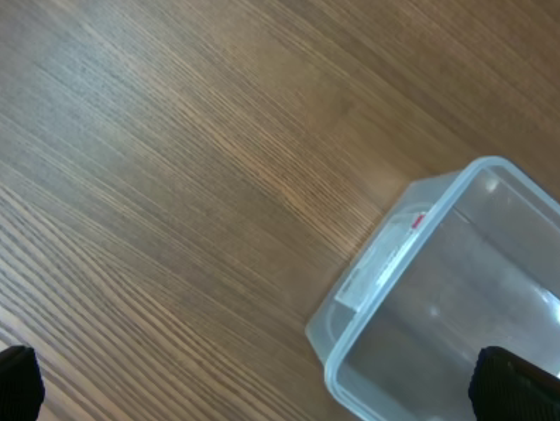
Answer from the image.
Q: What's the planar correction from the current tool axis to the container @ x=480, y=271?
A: Right 18.9 cm, then down 15.1 cm
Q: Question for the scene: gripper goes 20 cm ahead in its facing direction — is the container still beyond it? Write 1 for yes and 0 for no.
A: 1
